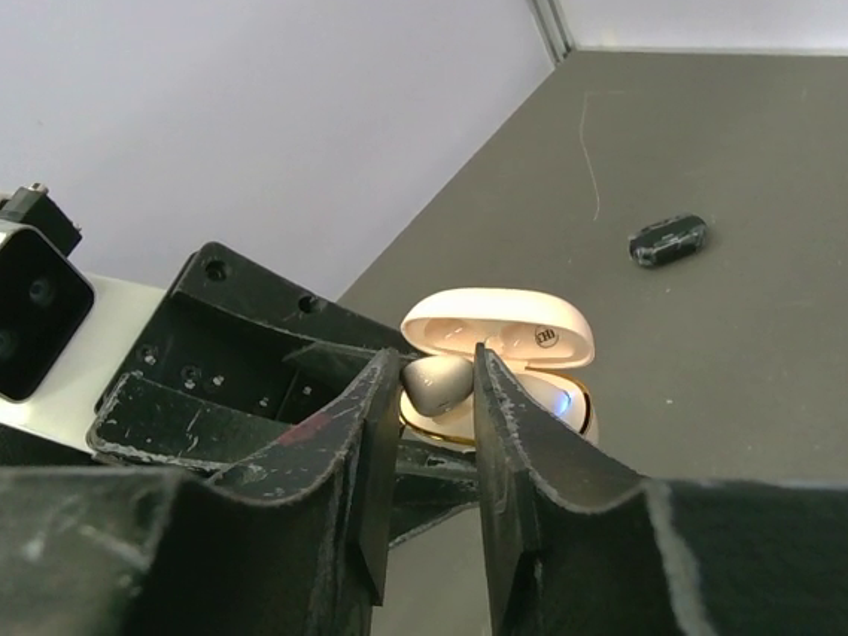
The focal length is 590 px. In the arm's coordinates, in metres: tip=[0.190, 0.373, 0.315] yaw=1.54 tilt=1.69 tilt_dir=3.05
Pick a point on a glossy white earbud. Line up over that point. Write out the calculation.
Glossy white earbud: at (435, 385)
Spot straight below the gripper: below the picture
Offset right in the picture: about -0.003 m
Offset up in the picture: about -0.002 m
Picture right, in the arm's axes = (cos(yaw), sin(yaw)) = (cos(1.54), sin(1.54)) = (0.031, 1.000)
Picture up, in the arm's axes = (-sin(yaw), cos(yaw)) = (-1.000, 0.031)
Move = offset right * picture right + offset up * picture up = -0.003 * (0.031, 1.000) + (-0.002) * (-1.000, 0.031) = (0.002, -0.003) m
Goal = tip + move = (0.190, 0.373) + (0.002, -0.003) = (0.192, 0.370) m
Length of the move = sqrt(0.002^2 + (-0.003)^2) = 0.004 m
Lined up before moving (within 0.02 m)? 0.004 < 0.02, so yes
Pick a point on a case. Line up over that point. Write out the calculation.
Case: at (561, 401)
Spot straight below the gripper: below the picture
Offset right in the picture: about 0.025 m
Offset up in the picture: about -0.005 m (as if seen from straight overhead; perspective puts the point's pixel above the landing spot)
Picture right, in the arm's axes = (cos(yaw), sin(yaw)) = (cos(1.54), sin(1.54)) = (0.031, 1.000)
Picture up, in the arm's axes = (-sin(yaw), cos(yaw)) = (-1.000, 0.031)
Move = offset right * picture right + offset up * picture up = 0.025 * (0.031, 1.000) + (-0.005) * (-1.000, 0.031) = (0.006, 0.025) m
Goal = tip + move = (0.190, 0.373) + (0.006, 0.025) = (0.196, 0.398) m
Length of the move = sqrt(0.006^2 + 0.025^2) = 0.026 m
Lined up before moving (within 0.02 m)? 0.026 >= 0.02, so no
